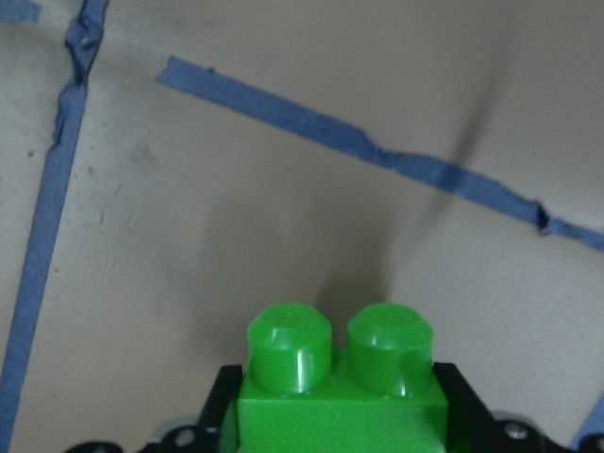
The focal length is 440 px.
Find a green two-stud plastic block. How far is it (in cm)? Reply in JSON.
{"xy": [370, 396], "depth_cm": 12.8}
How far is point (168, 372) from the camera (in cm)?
18.4
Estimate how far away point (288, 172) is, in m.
0.159
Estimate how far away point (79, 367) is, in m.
0.185
